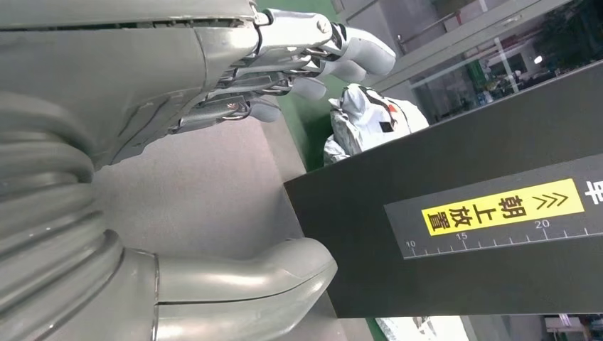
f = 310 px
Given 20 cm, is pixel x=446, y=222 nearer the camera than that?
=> Nope
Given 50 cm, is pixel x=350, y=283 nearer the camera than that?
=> Yep
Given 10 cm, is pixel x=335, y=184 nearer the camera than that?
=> Nope
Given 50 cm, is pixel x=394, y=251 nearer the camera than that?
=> Yep
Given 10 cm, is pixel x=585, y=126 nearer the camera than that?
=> Nope
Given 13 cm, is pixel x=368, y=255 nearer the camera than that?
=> Nope
